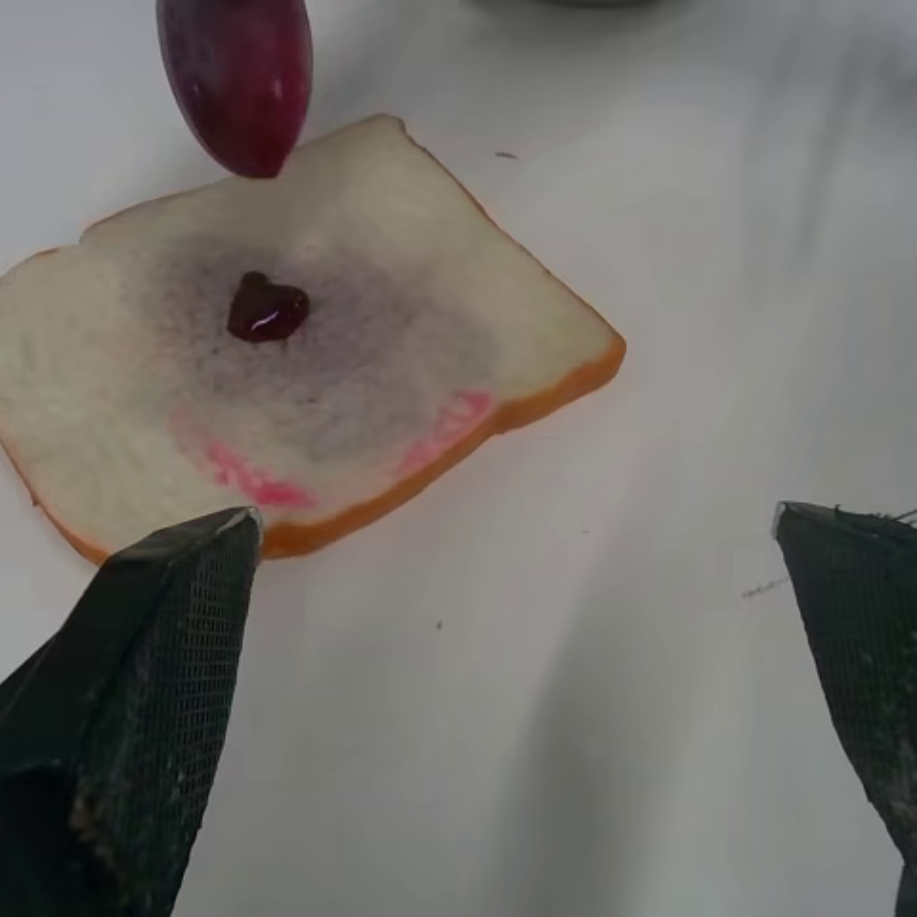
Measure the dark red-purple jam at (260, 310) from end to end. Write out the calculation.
True size ≈ 1.7 cm
Endpoints: (233, 299), (298, 326)
Size in the image = sqrt((298 - 233)^2 + (326 - 299)^2) = 70 px
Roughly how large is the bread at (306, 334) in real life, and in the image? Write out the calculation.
True size ≈ 12.8 cm
Endpoints: (25, 480), (502, 234)
Size in the image = sqrt((502 - 25)^2 + (480 - 234)^2) = 537 px
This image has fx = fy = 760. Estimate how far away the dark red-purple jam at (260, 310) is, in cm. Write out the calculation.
Distance = focal length * true size / size in the image = 760 * 1.7 / 70 = 18.5 cm
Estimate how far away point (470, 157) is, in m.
0.230
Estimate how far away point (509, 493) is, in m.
0.172
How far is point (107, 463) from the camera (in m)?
0.153
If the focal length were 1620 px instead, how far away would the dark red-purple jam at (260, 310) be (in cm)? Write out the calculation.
Distance = focal length * true size / size in the image = 1620 * 1.7 / 70 = 39.3 cm
